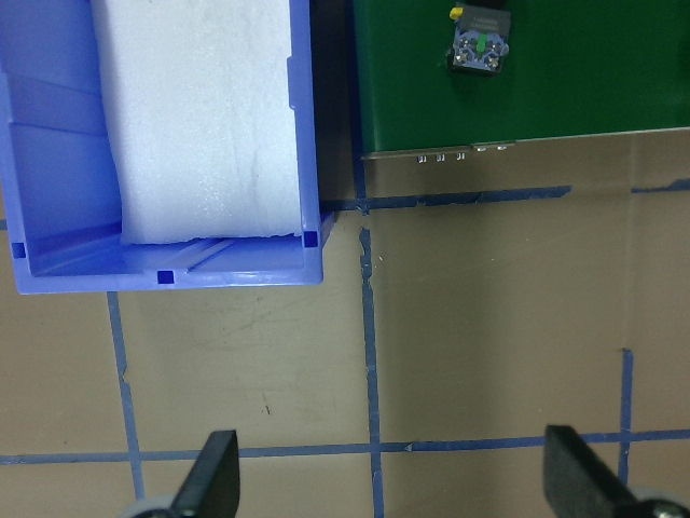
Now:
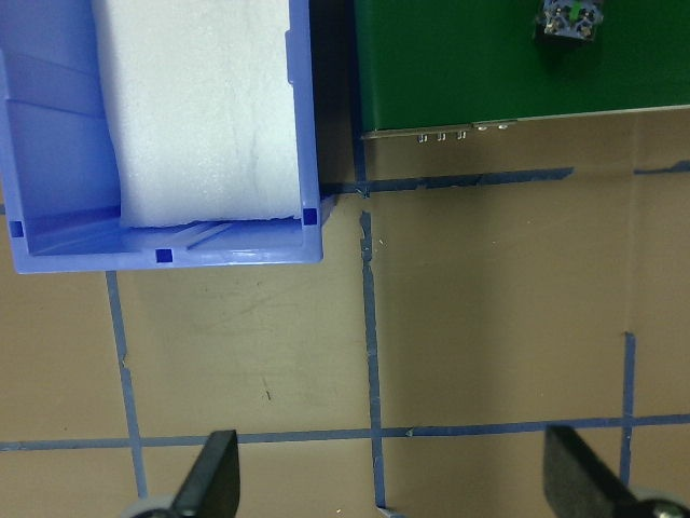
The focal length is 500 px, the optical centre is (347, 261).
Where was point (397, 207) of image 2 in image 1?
[396, 224]
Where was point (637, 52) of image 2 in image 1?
[634, 75]
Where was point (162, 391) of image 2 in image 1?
[161, 405]
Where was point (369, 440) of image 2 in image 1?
[368, 455]
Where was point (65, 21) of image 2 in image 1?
[67, 41]
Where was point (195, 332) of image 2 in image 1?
[195, 348]
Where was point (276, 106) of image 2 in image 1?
[277, 125]
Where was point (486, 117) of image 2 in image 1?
[485, 138]
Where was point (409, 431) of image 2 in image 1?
[408, 446]
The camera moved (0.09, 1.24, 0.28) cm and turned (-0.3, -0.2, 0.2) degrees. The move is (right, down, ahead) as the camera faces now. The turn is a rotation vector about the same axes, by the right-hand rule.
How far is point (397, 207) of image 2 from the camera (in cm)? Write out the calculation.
Match in image 1: (396, 224)
Lens distortion: small
With the camera's turn undone = (396, 224) rotated by (0.3, 0.2, -0.2) degrees = (398, 221)
Parallax in y = 221 - 207 = 14 px
Pixels from centre = 221 - 261 = -40 px
Depth = (focal length × move down - pixels from centre × move ahead) / parallax = (500 × 1.24 - (-40) × 0.28) / 14 = (620 - (-11.2)) / 14 = 631.2 / 14 = 45.1 cm
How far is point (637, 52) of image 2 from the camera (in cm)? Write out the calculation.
Match in image 1: (634, 75)
Lens distortion: small
With the camera's turn undone = (634, 75) rotated by (0.3, 0.2, -0.2) degrees = (636, 71)
Parallax in y = 71 - 52 = 19 px
Pixels from centre = 71 - 261 = -190 px
Depth = (focal length × move down - pixels from centre × move ahead) / parallax = (500 × 1.24 - (-190) × 0.28) / 19 = (620 - (-53.2)) / 19 = 673.2 / 19 = 35.4 cm
